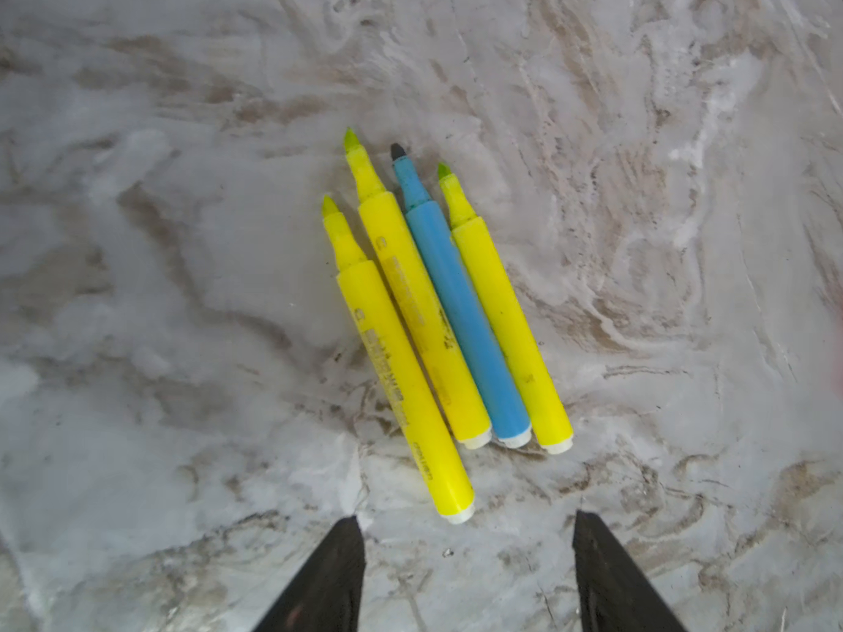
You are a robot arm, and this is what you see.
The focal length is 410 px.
- left/right + up/down from the tool axis to the blue pen located at (464, 315)
Answer in metres. Roughly is fine.
- 0.00 m to the left and 0.01 m up
- From where this photo was taken, how far away is the blue pen located at (464, 315)? Answer in metres. Roughly is fine.
- roughly 0.16 m
